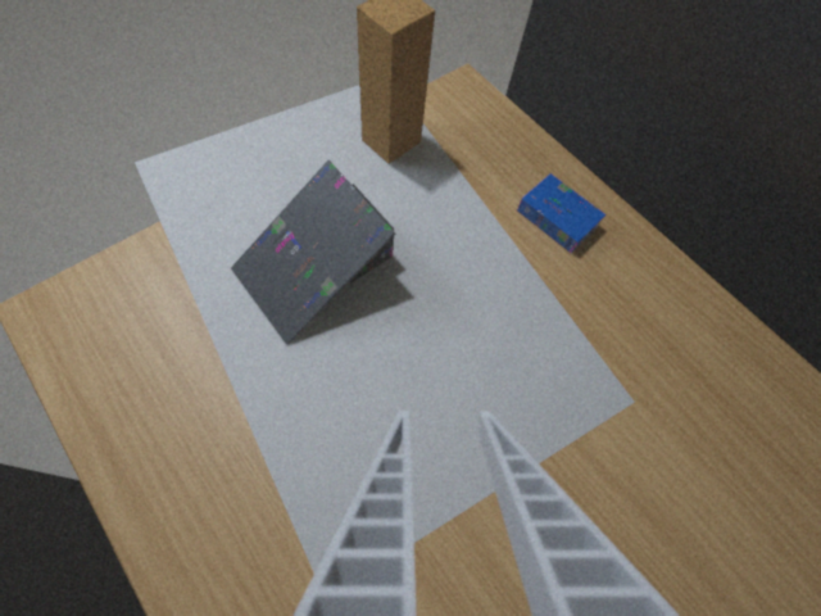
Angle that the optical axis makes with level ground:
64 deg
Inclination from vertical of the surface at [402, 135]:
0 deg
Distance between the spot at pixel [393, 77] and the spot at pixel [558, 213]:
248 millimetres
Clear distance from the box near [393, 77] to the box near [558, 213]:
161 millimetres
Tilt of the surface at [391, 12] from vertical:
90 deg
